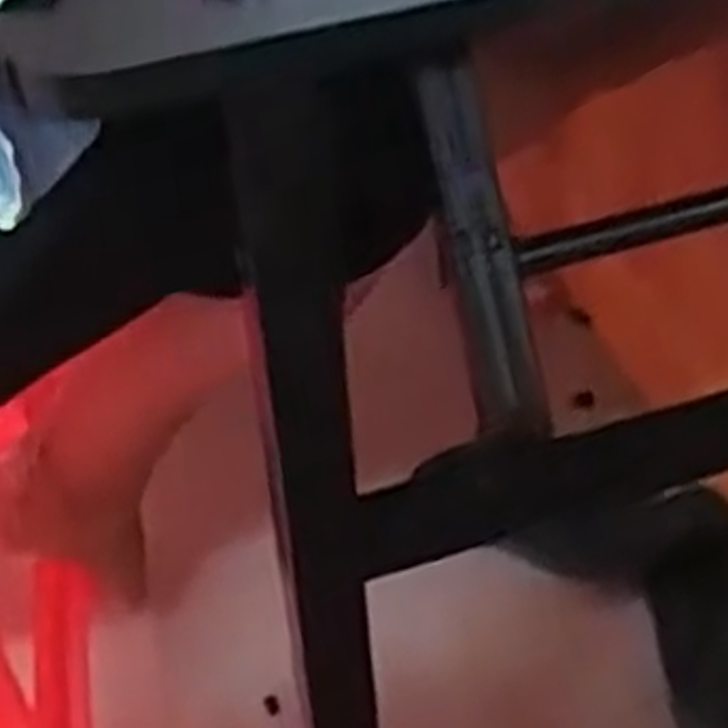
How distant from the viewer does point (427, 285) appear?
32.61 inches

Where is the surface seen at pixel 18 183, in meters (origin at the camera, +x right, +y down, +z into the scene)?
(-0.117, -0.061, 0.462)

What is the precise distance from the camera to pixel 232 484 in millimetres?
1071

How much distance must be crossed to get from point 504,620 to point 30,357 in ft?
2.11

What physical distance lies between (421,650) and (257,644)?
172 millimetres

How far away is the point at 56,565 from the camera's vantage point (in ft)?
3.23

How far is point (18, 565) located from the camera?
97.2 centimetres

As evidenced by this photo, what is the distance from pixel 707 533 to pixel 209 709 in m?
0.42

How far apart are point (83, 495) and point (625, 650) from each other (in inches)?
19.75

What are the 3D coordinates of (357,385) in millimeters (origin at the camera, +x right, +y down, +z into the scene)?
(-4, 13, 876)

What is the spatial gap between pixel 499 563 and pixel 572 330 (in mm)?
306

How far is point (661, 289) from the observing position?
1.27 meters

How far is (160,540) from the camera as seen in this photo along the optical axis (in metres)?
1.11

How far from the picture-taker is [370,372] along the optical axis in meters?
0.87

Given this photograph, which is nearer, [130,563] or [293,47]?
[293,47]

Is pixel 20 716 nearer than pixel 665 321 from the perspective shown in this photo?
Yes

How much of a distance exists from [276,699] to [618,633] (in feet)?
0.97

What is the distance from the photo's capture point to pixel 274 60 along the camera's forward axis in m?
0.41

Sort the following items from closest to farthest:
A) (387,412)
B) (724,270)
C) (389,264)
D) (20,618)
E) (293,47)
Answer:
(293,47) → (389,264) → (387,412) → (20,618) → (724,270)

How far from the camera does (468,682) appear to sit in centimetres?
121.2

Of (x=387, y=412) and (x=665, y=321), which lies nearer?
(x=387, y=412)

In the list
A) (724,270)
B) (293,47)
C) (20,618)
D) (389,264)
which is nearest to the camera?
(293,47)

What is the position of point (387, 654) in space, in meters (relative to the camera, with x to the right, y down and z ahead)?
(0.020, 0.247, 1.208)
